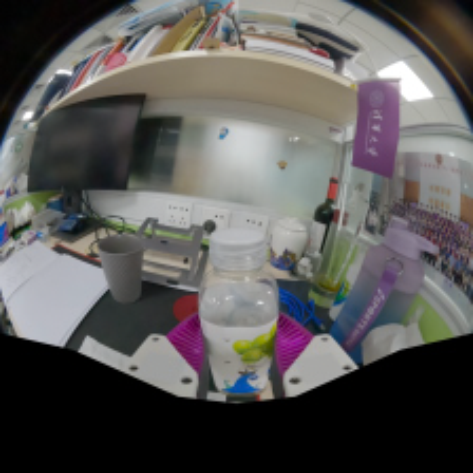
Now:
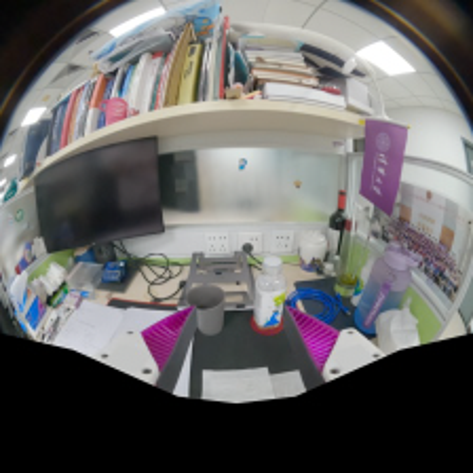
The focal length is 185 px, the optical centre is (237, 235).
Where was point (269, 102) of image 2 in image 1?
[245, 52]
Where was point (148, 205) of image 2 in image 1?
[118, 158]
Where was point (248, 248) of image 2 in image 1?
[210, 226]
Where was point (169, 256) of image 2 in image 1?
[127, 221]
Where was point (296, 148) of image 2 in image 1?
[286, 126]
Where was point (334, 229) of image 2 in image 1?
[320, 222]
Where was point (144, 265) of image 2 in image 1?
[103, 226]
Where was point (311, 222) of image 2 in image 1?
[293, 214]
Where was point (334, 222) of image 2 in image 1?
[321, 215]
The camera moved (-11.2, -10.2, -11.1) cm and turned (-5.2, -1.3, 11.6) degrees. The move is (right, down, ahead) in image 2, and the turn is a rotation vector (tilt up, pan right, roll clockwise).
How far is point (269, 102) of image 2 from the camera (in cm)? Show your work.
In image 1: (245, 52)
Lens distortion: too large to triangulate
Estimated depth: about 28.4 cm
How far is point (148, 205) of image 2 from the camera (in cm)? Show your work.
In image 1: (118, 158)
Lens distortion: too large to triangulate
Estimated depth: about 53.7 cm
